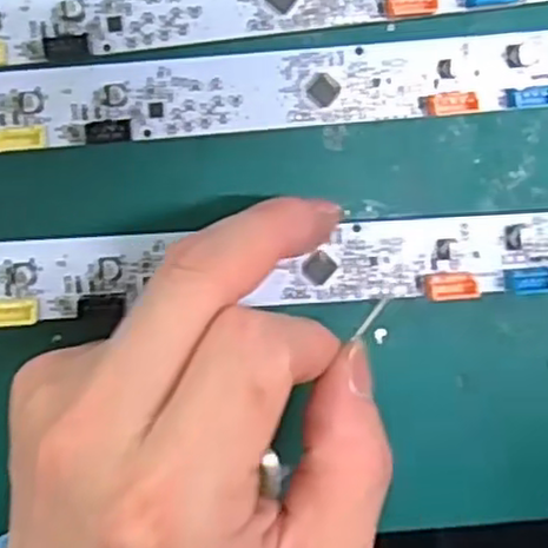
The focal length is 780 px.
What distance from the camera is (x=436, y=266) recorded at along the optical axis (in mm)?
221

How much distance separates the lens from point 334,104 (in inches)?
8.35

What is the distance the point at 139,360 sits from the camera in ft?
0.565

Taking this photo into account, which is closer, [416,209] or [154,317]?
[154,317]

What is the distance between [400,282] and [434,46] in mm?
66

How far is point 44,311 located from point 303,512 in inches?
3.29

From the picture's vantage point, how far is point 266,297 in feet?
0.715

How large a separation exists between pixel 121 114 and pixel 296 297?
69 mm

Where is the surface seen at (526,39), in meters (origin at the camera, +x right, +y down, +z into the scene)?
(0.071, -0.065, 0.213)

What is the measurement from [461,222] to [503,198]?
20mm

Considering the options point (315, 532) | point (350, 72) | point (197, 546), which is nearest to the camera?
point (197, 546)

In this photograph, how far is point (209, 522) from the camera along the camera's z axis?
0.160 meters

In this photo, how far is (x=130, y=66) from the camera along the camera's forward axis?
0.675 feet

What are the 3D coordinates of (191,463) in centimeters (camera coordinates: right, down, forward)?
(-1.6, 3.6, 16.1)

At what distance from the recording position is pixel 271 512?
194mm

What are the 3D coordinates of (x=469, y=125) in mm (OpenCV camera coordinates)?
(58, -44, 228)

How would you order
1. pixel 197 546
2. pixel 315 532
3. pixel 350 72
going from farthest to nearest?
1. pixel 350 72
2. pixel 315 532
3. pixel 197 546

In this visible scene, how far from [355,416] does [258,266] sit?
0.140 feet

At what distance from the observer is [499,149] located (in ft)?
0.752

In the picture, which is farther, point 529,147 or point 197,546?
point 529,147

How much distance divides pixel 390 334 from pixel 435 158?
5.3 centimetres

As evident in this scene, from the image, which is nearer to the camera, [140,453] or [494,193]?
[140,453]

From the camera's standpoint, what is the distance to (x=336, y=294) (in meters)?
0.220
